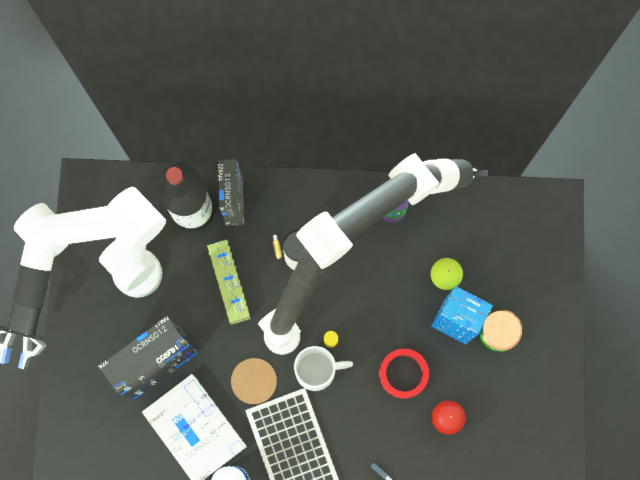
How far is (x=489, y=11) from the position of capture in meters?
2.032

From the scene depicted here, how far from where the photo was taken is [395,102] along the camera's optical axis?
2.573 m

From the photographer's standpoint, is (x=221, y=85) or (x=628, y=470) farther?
(x=628, y=470)

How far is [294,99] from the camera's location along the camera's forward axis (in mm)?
2582

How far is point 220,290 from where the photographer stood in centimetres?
224.3

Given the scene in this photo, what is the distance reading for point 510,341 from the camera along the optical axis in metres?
2.227

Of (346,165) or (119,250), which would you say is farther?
(346,165)

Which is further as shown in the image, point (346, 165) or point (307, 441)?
point (346, 165)

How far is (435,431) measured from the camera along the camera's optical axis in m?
2.227

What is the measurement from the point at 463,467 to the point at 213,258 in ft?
2.193

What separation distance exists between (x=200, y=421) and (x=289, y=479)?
215 millimetres

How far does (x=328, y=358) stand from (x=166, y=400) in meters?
0.342

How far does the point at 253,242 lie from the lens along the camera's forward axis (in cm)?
230.4

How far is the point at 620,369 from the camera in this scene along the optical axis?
3.103 metres

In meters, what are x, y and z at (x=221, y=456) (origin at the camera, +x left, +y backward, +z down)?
(0.198, -2.182, 0.435)

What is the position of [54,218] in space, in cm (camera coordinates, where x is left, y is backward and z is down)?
(50.2, -205.1, -4.1)

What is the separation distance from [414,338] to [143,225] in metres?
0.655
